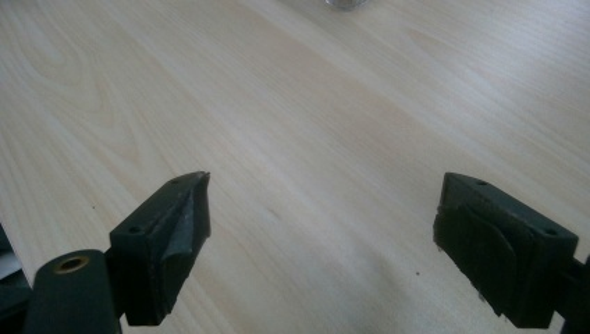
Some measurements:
Tell me the distance from the viewpoint to pixel (284,56). [centimetres] Number only.
19.9
Tell me the distance from the viewpoint to pixel (81,27). [centimetres] Number only.
21.6
Tell me the distance from the viewpoint to pixel (565,113). [centimetres] Number only.
17.6
Tell me the distance from the viewpoint to pixel (547,98). [centimetres] Number only.
18.1
Tell me the distance from the viewpoint to pixel (333,116). [centimetres] Number only.
17.4
Tell me the distance from the viewpoint to pixel (409,263). [centimetres] Number only.
13.3
What is the distance between pixel (284,56) and pixel (547,98), measured point to point in centimetres? Number only.
16.4
